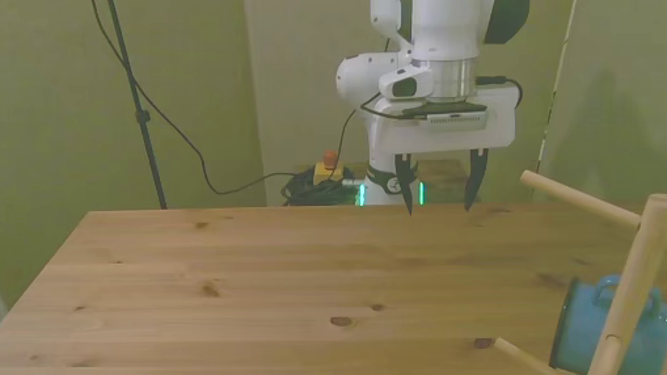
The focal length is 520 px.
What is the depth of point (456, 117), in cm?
70.8
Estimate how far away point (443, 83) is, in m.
0.661
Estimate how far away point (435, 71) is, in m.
0.658
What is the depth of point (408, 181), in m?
0.754
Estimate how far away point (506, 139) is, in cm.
71.9
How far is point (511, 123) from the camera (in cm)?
70.9
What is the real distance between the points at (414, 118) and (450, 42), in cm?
10.7
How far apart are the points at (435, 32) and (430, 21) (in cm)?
1.4
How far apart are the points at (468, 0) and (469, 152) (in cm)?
20.5
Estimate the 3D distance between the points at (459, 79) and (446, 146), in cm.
9.7
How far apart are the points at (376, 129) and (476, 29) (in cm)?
17.2
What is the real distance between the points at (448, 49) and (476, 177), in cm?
19.3
